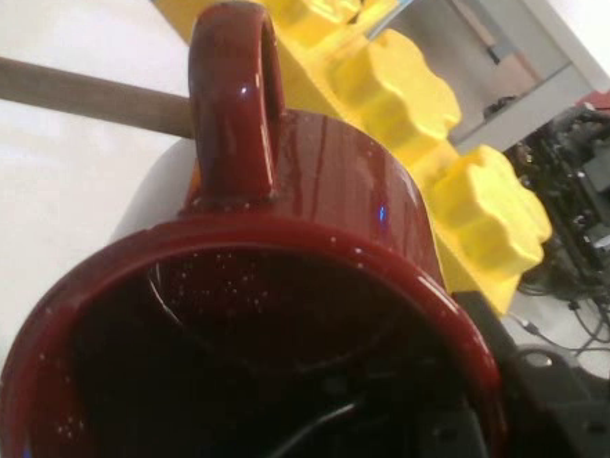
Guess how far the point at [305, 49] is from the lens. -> around 79.5 centimeters
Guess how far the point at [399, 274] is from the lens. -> around 12.8 centimeters
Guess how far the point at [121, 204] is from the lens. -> around 40.4 centimeters
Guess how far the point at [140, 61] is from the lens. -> around 46.8 centimeters
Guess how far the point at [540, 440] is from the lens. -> around 12.2 centimeters
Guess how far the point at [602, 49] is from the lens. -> around 121.7 centimeters
